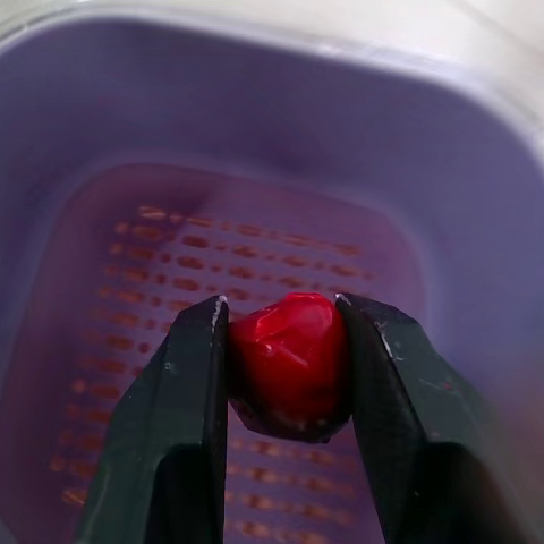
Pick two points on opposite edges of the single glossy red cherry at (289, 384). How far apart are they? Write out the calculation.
Real size ≈ 2.7 cm
Endpoints: (289, 294), (289, 439)
Size in the image = 439 − 294 = 145 px
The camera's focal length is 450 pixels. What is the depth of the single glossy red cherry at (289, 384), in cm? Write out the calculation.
Depth = focal length × real size ÷ size in the image = 450 × 2.7 ÷ 145 = 8.4 cm
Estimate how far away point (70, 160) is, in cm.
15.0
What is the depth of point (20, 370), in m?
0.142
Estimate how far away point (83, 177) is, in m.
0.157
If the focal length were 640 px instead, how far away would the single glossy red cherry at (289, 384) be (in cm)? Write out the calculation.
Depth = focal length × real size ÷ size in the image = 640 × 2.7 ÷ 145 = 11.9 cm
